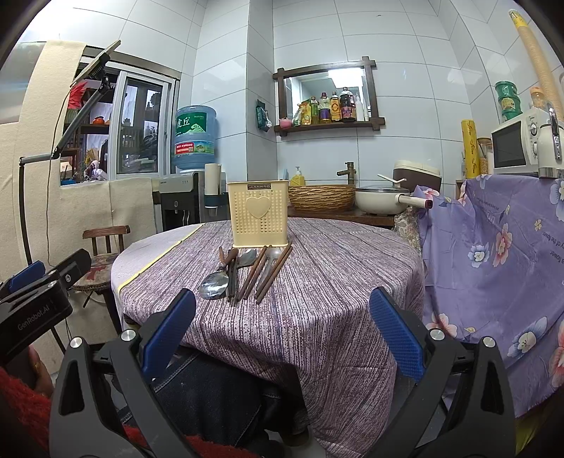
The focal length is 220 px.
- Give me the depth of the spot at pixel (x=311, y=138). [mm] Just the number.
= 1421
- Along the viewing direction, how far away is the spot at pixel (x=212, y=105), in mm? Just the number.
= 1237
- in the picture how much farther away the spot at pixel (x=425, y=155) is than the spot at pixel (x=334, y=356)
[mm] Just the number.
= 898
